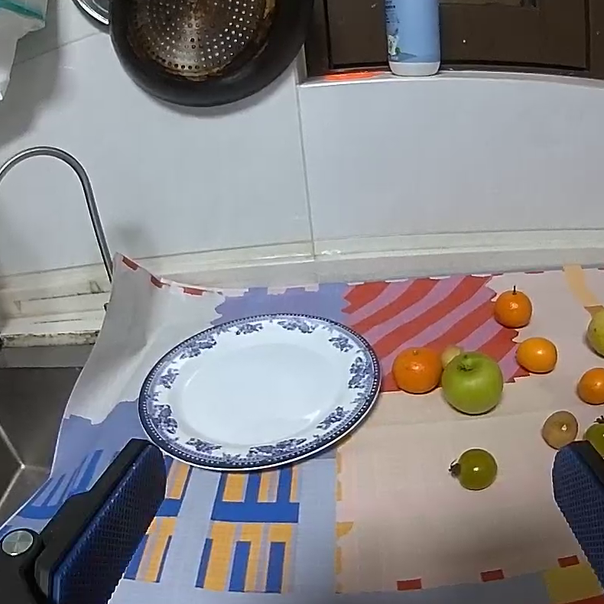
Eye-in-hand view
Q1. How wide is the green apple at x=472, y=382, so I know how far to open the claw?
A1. Approximately 0.049 m.

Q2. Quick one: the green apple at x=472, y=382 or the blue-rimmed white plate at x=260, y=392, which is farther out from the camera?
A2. The blue-rimmed white plate.

